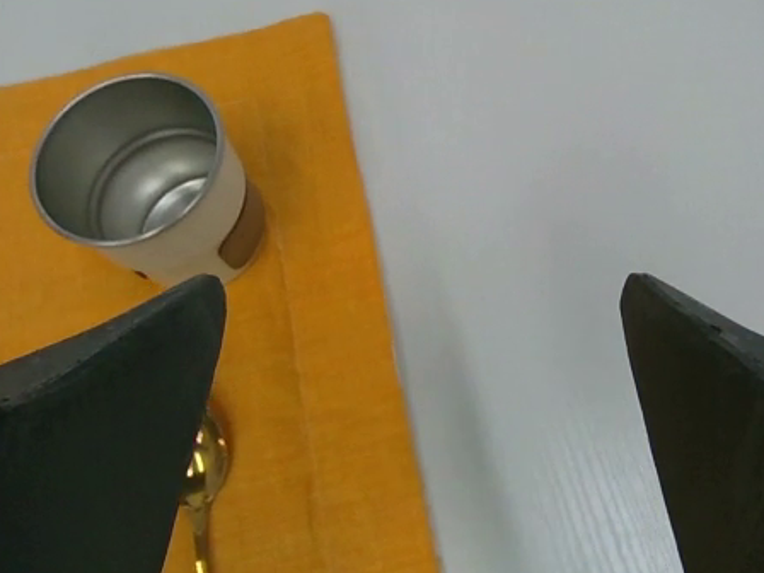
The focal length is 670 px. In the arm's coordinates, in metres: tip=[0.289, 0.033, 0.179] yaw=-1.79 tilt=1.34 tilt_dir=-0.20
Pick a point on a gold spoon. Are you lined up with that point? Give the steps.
Gold spoon: pixel (208, 466)
Spot straight below the gripper: (452, 411)
Offset right in the picture ≈ -0.105 m
Offset up in the picture ≈ -0.023 m
Picture right, in the arm's axes = (cos(yaw), sin(yaw)) = (cos(-1.79), sin(-1.79)) = (-0.217, -0.976)
Picture up, in the arm's axes = (-sin(yaw), cos(yaw)) = (0.976, -0.217)
Move = offset right × picture right + offset up × picture up = -0.105 × (-0.217, -0.976) + (-0.023) × (0.976, -0.217) = (0.000, 0.107) m
New position = tip + move = (0.289, 0.033) + (0.000, 0.107) = (0.289, 0.140) m
Length of the move = √(0.000² + 0.107²) = 0.107 m
Lined up (within 0.02 m)? 0.107 ≥ 0.02, so no
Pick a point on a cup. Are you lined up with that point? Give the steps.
Cup: pixel (137, 179)
Spot straight below the gripper: (452, 411)
Offset right in the picture ≈ -0.144 m
Offset up in the picture ≈ 0.098 m
Picture right, in the arm's axes = (cos(yaw), sin(yaw)) = (cos(-1.79), sin(-1.79)) = (-0.217, -0.976)
Picture up, in the arm's axes = (-sin(yaw), cos(yaw)) = (0.976, -0.217)
Move = offset right × picture right + offset up × picture up = -0.144 × (-0.217, -0.976) + 0.098 × (0.976, -0.217) = (0.127, 0.119) m
New position = tip + move = (0.289, 0.033) + (0.127, 0.119) = (0.416, 0.152) m
Length of the move = √(0.127² + 0.119²) = 0.174 m
Lined up (within 0.02 m)? 0.174 ≥ 0.02, so no
